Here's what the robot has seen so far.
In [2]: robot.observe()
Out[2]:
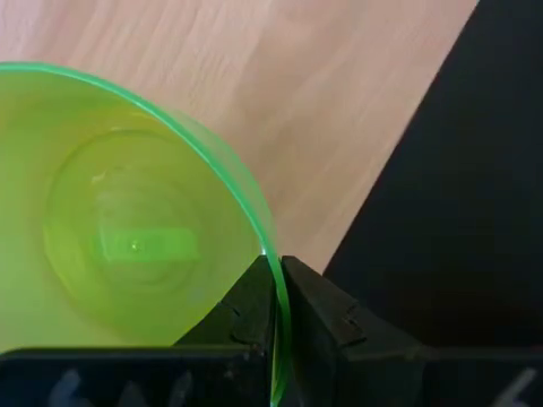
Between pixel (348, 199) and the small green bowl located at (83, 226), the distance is 11.5 centimeters.
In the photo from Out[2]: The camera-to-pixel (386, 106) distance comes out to 15.7 centimeters.
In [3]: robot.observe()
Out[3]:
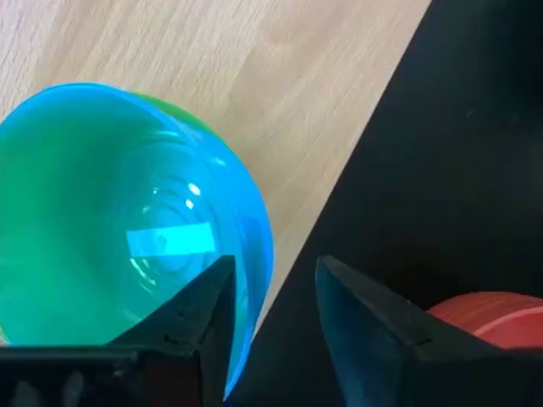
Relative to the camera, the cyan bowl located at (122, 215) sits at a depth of 16.8 centimeters.
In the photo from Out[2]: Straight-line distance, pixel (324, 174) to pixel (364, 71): 4.5 centimeters.
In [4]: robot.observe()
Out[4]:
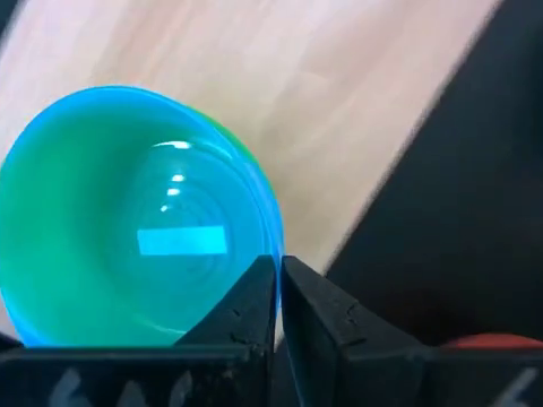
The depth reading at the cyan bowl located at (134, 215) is 15.0 centimeters.
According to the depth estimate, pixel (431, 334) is 27.2 centimeters from the camera.
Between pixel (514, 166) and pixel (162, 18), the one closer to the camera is pixel (162, 18).
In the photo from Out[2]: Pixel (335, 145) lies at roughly 15.8 centimeters from the camera.
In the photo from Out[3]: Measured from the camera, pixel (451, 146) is 25.6 centimeters away.
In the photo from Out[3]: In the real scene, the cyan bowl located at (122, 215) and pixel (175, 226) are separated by 2.6 centimeters, point to point.
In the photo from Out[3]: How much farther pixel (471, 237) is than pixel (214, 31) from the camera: 10.3 centimeters.
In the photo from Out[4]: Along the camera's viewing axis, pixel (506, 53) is 24.2 centimeters out.
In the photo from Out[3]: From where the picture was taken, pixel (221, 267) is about 9.4 centimeters away.
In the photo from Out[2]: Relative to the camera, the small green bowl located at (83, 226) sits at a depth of 15.1 centimeters.
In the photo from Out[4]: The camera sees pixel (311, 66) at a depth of 18.7 centimeters.
